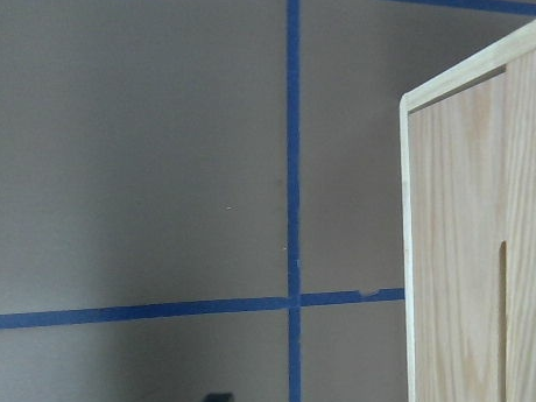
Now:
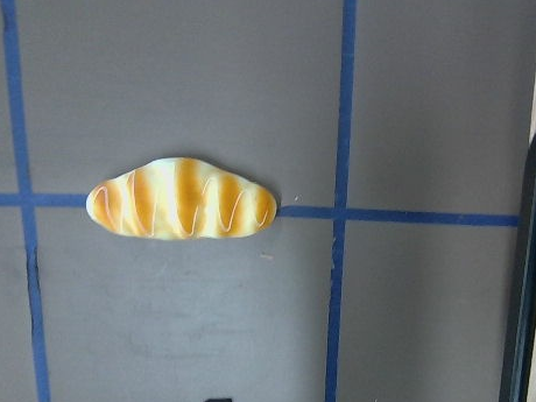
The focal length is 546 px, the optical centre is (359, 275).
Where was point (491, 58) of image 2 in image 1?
[103, 137]
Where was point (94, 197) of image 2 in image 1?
out of view
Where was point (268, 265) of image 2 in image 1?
out of view
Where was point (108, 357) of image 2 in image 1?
out of view
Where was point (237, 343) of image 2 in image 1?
out of view
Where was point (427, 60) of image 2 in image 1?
[22, 143]
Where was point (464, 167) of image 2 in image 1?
[93, 258]
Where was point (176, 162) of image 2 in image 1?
out of view
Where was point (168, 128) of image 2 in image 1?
out of view
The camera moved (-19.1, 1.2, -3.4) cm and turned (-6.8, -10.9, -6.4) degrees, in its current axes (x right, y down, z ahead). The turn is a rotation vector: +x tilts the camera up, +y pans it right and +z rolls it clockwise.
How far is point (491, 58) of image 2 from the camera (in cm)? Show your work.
Match in image 1: (103, 137)
Lens distortion: small
Without the rotation = (103, 137) rotated by (6.8, 10.9, 6.4) degrees = (233, 55)
Disparity in x = 233 - 491 = -258 px
Pixels from centre = 233 - 359 = -126 px
Depth = (focal length * move right - pixels from centre * move ahead) / disparity = (546 * (-19.1) - (-126) * (-3.4)) / (-258) = (-10428.6 - 428.4) / (-258) = -10857 / (-258) = 42.1 cm
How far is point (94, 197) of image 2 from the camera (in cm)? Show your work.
Match in image 1: out of view, so can't triangulate
Estimated depth ≈ 39.5 cm
